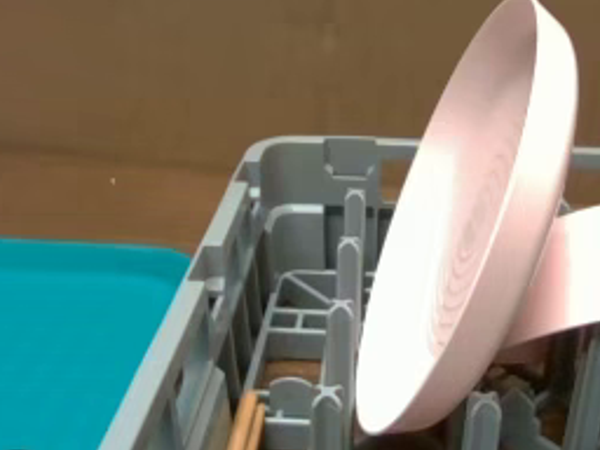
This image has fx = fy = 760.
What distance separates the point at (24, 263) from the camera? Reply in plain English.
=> Seen from the camera, the point at (24, 263) lies at a depth of 512 millimetres.
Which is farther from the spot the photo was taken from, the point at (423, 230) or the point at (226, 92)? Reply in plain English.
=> Between the point at (423, 230) and the point at (226, 92), the one lying at greater depth is the point at (226, 92).
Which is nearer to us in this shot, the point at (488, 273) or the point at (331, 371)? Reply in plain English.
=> Checking the point at (488, 273) against the point at (331, 371), the one with less depth is the point at (488, 273).
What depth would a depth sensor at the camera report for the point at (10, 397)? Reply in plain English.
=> The picture puts the point at (10, 397) at a depth of 400 millimetres.
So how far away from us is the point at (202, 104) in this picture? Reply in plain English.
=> As far as I can tell, the point at (202, 104) is 649 millimetres from the camera.
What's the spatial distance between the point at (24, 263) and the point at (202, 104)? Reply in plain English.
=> The Euclidean distance from the point at (24, 263) to the point at (202, 104) measures 208 millimetres.
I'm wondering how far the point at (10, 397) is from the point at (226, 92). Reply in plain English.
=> Measured point to point, the point at (226, 92) and the point at (10, 397) are 319 millimetres apart.
